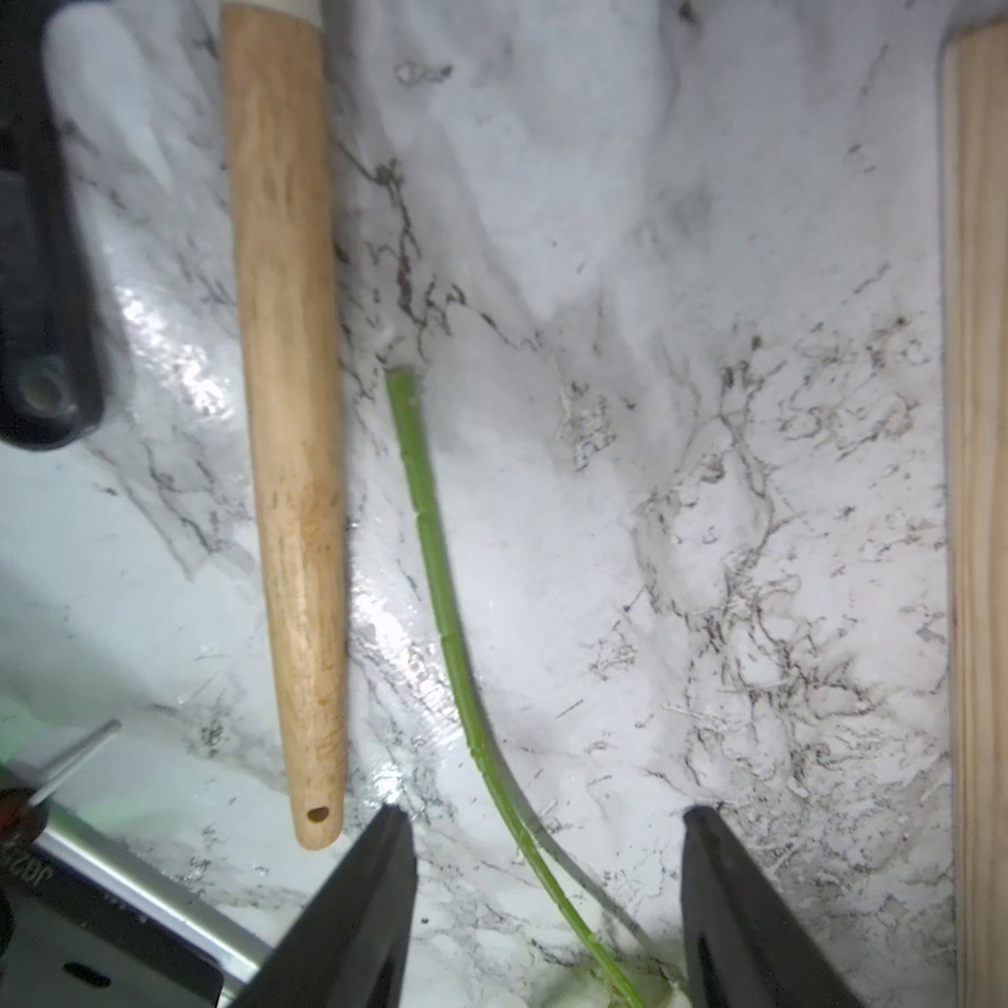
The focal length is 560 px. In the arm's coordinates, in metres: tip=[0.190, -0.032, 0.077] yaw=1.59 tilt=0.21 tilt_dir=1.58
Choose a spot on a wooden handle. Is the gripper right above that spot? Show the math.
Wooden handle: pixel (293, 437)
Spot straight below the gripper: (485, 594)
Error right in the image ≈ -0.038 m
Error up in the image ≈ 0.050 m
Image right, in the arm's axes = (cos(yaw), sin(yaw)) = (cos(1.59), sin(1.59)) = (-0.019, 1.000)
Image up, in the arm's axes = (-sin(yaw), cos(yaw)) = (-1.000, -0.019)
Move = error right * image right + error up * image up = -0.038 * (-0.019, 1.000) + 0.050 * (-1.000, -0.019) = (-0.049, -0.039) m
Target = tip + move = (0.190, -0.032) + (-0.049, -0.039) = (0.141, -0.071) m
Distance to move = sqrt((-0.049)^2 + (-0.039)^2) = 0.063 m
Lined up (within 0.02 m)? 0.063 >= 0.02, so no
